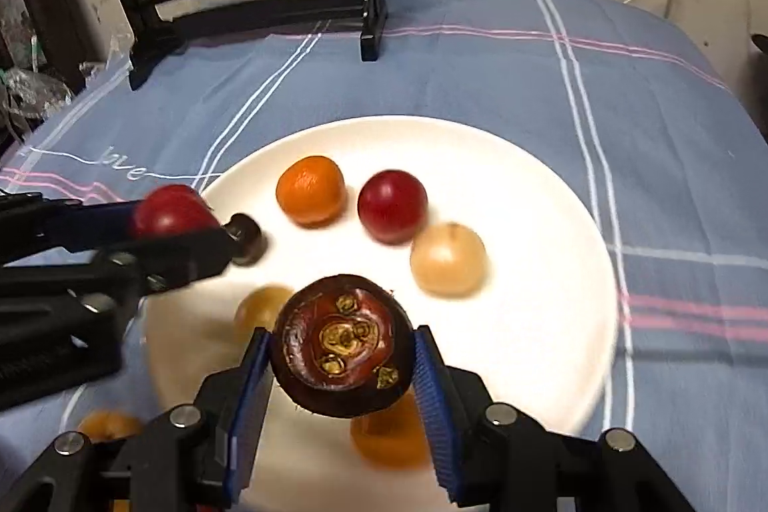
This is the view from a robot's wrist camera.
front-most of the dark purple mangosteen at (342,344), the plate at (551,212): dark purple mangosteen
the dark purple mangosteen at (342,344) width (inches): 1.5
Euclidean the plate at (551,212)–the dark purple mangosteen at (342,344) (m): 0.170
